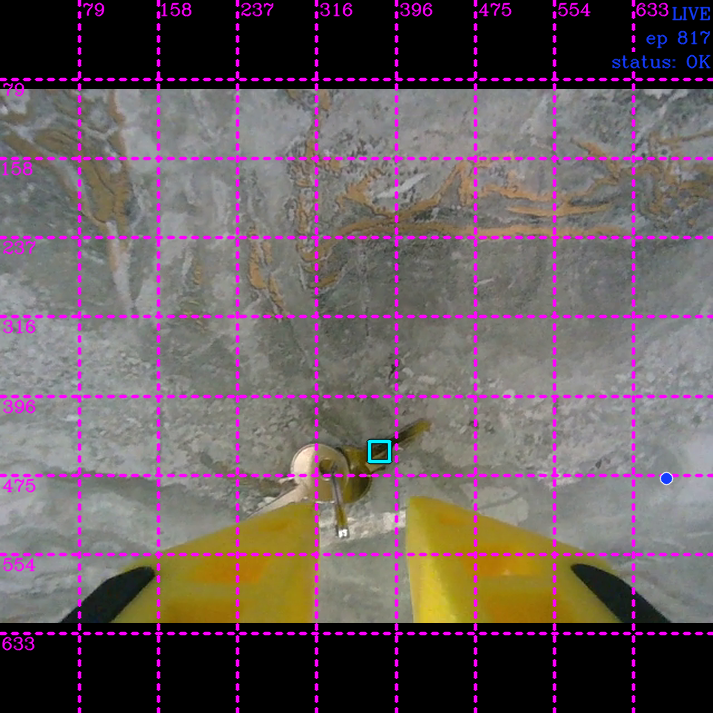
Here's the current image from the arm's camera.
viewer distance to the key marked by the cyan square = 0.102 meters
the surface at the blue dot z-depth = 0.099 meters
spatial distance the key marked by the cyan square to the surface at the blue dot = 0.067 meters
